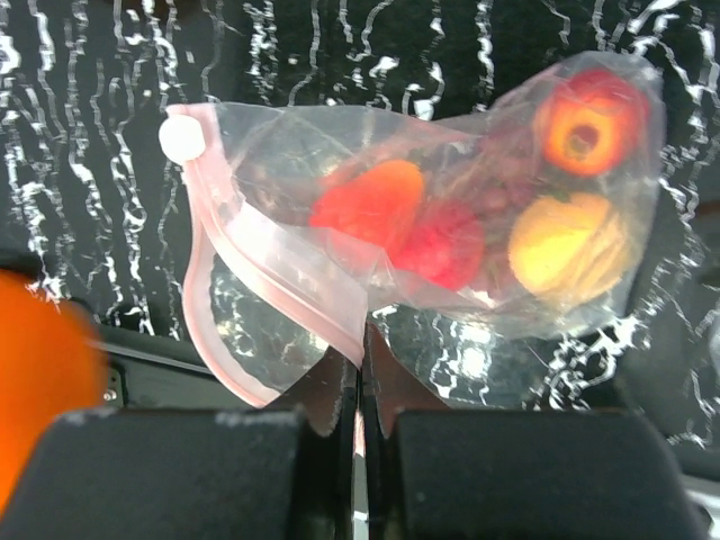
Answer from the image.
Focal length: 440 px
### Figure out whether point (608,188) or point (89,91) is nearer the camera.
Point (608,188).

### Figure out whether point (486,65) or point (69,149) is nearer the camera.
Point (486,65).

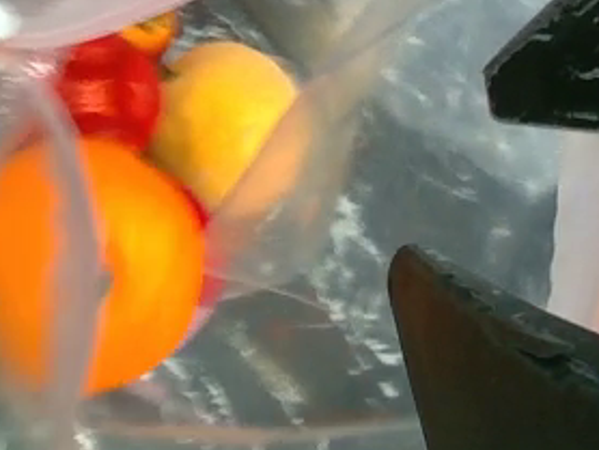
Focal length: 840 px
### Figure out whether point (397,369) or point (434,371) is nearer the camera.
Point (434,371).

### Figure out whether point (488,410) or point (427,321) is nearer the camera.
Point (488,410).

